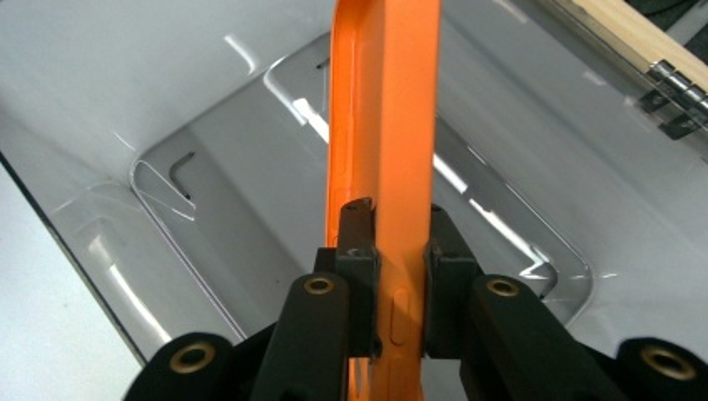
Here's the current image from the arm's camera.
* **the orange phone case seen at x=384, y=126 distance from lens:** 7.4cm
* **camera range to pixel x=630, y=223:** 21.1cm
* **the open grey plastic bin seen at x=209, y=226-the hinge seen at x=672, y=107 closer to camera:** the hinge
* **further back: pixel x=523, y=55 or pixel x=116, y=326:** pixel x=523, y=55
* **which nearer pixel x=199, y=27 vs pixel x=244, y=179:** pixel x=244, y=179
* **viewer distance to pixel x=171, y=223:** 19.4cm
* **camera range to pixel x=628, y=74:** 12.8cm
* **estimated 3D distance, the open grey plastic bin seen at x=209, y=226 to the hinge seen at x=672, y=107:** 20.4cm
